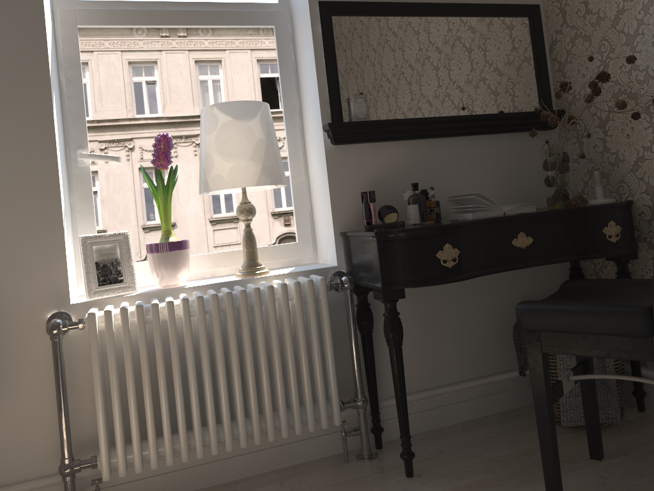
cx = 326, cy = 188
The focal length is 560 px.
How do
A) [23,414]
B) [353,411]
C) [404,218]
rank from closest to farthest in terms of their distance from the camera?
[23,414] < [353,411] < [404,218]

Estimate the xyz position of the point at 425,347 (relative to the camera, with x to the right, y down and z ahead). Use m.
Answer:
(0.40, 0.64, 2.27)

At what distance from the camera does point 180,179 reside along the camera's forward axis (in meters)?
2.27

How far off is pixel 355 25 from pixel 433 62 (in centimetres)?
37

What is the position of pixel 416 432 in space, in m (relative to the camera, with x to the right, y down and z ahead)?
(0.35, 0.96, 2.22)

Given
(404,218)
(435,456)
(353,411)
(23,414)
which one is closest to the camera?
(23,414)

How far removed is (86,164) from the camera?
2143mm

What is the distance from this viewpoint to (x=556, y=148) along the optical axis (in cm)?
222

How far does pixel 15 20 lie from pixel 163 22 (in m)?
0.56

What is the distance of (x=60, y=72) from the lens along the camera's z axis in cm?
217

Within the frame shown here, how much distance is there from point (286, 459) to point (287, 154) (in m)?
1.19

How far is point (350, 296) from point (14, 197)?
3.92 feet

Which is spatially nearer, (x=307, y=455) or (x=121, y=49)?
(x=307, y=455)

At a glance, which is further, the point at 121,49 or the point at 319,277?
the point at 121,49

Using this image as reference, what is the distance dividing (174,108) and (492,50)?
54.5 inches

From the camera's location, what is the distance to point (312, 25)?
87.6 inches

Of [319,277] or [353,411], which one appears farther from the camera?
[353,411]

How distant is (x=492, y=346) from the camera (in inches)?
93.1

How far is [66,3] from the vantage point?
220 centimetres

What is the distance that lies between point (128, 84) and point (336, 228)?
1.00 meters

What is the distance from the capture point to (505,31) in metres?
2.50

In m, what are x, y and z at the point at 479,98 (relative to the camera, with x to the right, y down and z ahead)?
(0.66, -0.39, 2.43)

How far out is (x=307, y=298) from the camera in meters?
1.98
